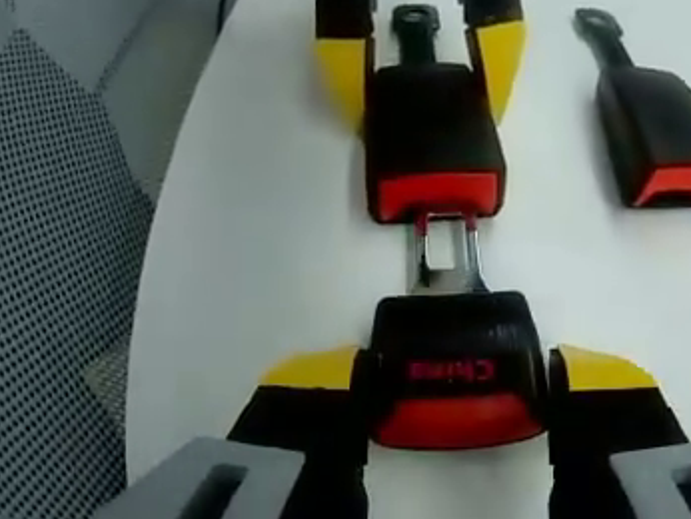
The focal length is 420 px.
Operator: Compare the depth of the spot at (276, 444) and the spot at (256, 376). Which is farther? Format: JSON
Robot: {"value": "spot at (256, 376)"}
Operator: Is the camera more than 9cm away from the spot at (506, 32)? Format: JSON
Robot: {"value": true}
Operator: What's the camera depth reading for the spot at (500, 298) in centimetres? Format: JSON
Robot: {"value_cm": 12.5}
Operator: Can you see whether the spot at (146, 274) or the spot at (394, 492) is farther from the camera? Format: JSON
Robot: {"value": "spot at (146, 274)"}
Operator: please estimate depth for the spot at (436, 506)
Give it in centimetres. Format: JSON
Robot: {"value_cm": 11.5}
